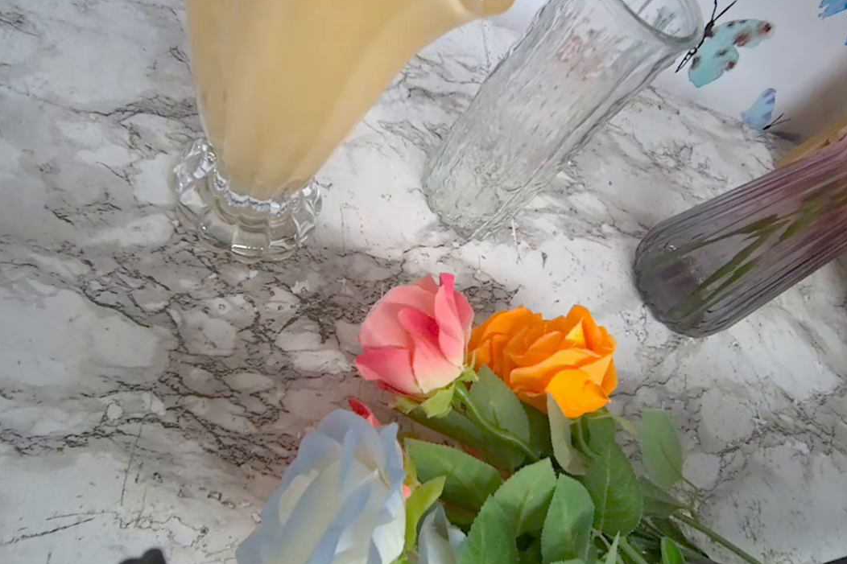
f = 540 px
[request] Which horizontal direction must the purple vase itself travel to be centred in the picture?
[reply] left
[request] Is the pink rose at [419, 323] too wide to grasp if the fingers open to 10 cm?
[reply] no
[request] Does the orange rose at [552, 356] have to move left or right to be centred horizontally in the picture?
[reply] left
